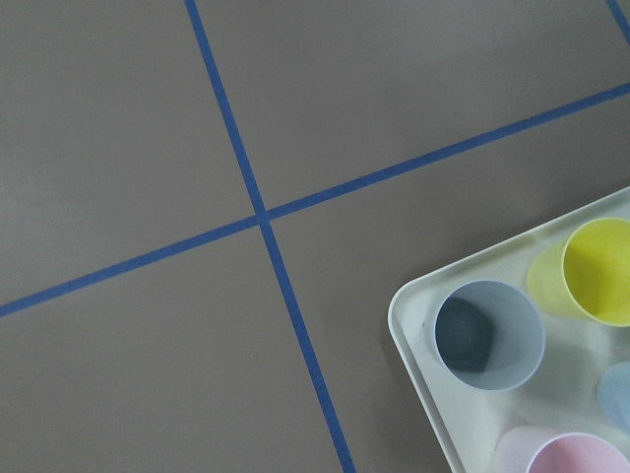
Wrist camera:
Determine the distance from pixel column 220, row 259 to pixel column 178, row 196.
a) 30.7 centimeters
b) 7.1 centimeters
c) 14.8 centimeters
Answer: b
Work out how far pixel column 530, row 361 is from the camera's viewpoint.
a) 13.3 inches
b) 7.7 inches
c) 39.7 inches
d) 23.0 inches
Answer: a
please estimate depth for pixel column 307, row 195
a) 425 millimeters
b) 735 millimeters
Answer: a
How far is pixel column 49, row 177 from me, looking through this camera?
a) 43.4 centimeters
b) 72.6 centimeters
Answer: a
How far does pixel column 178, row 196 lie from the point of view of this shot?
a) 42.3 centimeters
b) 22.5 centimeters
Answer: a
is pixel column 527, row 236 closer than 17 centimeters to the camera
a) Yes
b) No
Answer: b
